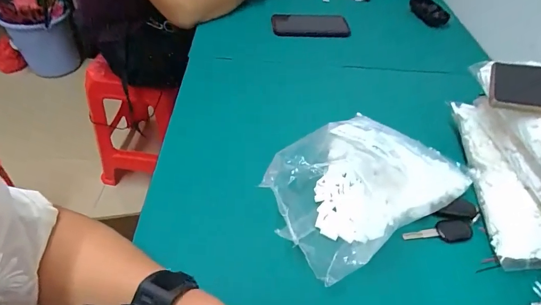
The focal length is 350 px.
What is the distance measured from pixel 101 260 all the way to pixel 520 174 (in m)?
0.453

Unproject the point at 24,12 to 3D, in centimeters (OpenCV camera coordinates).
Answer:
(-97.5, -55.5, 138.4)

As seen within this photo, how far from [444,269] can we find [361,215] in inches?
4.25

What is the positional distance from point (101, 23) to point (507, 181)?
1.124 meters

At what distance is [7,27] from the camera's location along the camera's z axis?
1566mm

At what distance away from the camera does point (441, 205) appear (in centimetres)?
41.9

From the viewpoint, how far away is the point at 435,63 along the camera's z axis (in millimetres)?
941

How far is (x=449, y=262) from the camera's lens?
0.396m

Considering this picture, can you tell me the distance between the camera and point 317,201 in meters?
0.426

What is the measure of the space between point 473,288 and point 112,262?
369mm

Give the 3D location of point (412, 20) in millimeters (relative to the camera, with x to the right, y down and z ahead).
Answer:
(362, -337, 890)

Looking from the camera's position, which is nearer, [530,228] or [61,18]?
[530,228]

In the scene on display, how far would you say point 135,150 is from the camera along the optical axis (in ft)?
4.046

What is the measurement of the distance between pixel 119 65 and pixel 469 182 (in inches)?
47.58

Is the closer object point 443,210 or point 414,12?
point 443,210

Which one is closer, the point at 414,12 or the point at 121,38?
the point at 414,12

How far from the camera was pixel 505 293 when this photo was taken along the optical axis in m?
0.364

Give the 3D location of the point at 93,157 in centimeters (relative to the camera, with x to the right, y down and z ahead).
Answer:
(-101.4, 2.9, 200.2)

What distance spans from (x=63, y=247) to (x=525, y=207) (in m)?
0.481

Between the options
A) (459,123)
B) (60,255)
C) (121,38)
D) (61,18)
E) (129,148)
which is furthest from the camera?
(61,18)

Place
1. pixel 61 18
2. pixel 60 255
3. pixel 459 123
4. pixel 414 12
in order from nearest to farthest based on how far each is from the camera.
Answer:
pixel 60 255
pixel 459 123
pixel 414 12
pixel 61 18

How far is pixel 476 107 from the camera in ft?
1.639

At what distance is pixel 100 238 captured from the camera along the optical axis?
1.045 ft
